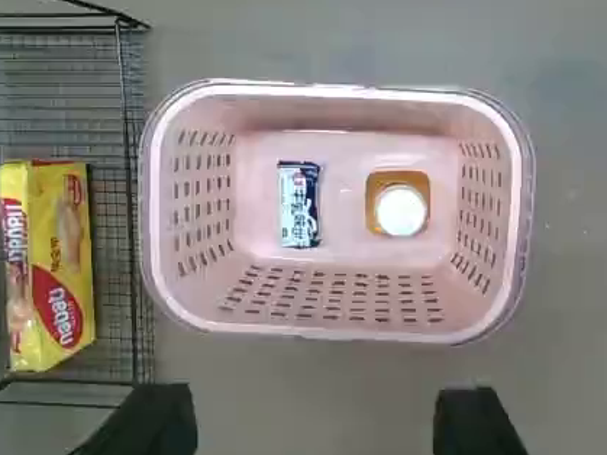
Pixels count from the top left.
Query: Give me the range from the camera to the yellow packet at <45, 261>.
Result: 0.569 meters
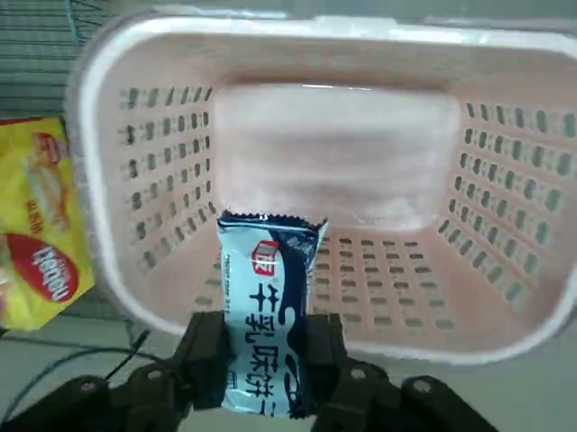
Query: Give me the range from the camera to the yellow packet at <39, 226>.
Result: 0.342 meters
